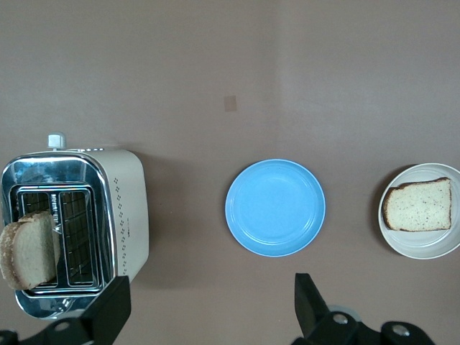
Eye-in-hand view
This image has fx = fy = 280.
### In this image, how far are the gripper's fingertips from the toaster located at <108, 216>?
A) 28 centimeters
B) 59 centimeters
A

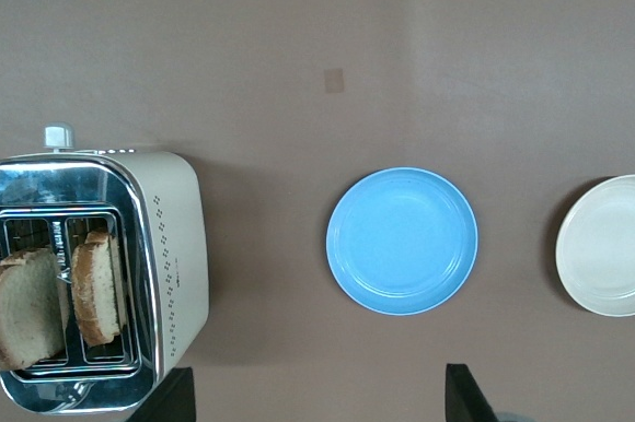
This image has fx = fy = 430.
### In this image, how far are the gripper's fingertips from the blue plate located at <403, 242>?
A) 24 centimeters
B) 13 centimeters
C) 41 centimeters
C

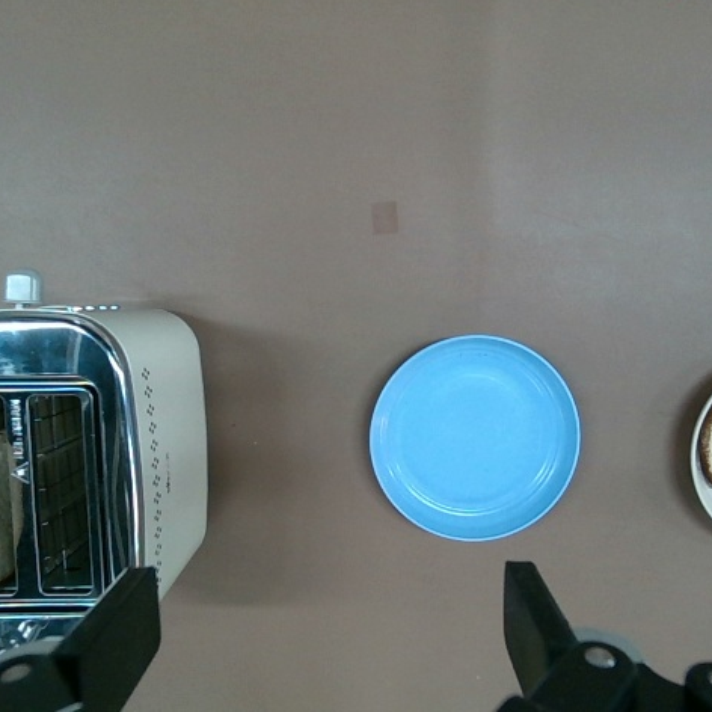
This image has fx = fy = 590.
### In this image, how far are the gripper's fingertips from the blue plate located at <474, 436>?
A) 62 centimeters
B) 41 centimeters
C) 93 centimeters
D) 139 centimeters
B

